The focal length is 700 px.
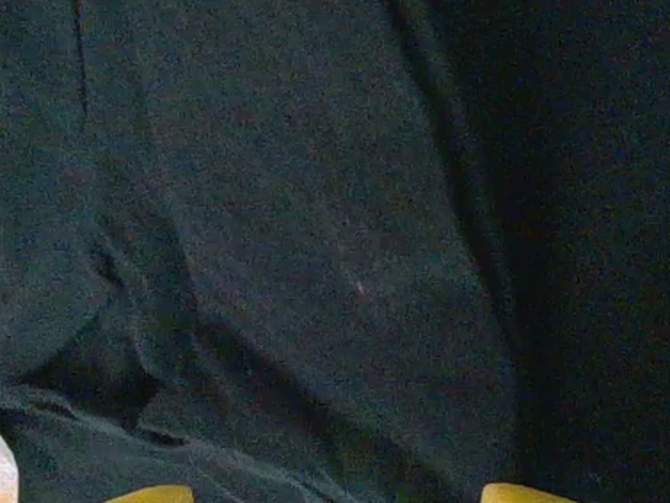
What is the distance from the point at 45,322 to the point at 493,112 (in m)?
0.20

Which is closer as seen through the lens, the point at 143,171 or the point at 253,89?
the point at 253,89

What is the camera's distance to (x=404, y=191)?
0.301ft

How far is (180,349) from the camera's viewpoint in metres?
0.17

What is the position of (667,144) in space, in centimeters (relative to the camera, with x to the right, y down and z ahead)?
(3.6, -1.2, 7.5)

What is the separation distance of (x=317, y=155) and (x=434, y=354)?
0.04 metres

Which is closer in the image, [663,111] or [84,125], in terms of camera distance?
[663,111]

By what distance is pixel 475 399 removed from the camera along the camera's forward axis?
0.342 feet

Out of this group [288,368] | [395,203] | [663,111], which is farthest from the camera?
[288,368]

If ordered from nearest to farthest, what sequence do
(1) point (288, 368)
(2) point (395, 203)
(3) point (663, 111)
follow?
1. (3) point (663, 111)
2. (2) point (395, 203)
3. (1) point (288, 368)

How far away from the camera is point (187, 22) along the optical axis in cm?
9.7

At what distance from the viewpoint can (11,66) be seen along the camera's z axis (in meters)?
0.14

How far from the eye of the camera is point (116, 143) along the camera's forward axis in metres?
0.14

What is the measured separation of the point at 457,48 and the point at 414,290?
0.04m

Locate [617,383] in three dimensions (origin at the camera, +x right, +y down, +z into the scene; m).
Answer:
(0.039, 0.018, 0.096)

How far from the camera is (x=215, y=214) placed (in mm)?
118

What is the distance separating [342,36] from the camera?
0.08m

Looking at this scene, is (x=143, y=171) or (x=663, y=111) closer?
(x=663, y=111)

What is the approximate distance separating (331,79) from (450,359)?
1.75 inches

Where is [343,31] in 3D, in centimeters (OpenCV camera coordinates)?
(0.1, -2.7, 8.4)

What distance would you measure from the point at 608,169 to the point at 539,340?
0.03 m

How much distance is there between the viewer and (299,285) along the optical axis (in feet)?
0.38

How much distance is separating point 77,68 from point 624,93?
10.0 centimetres
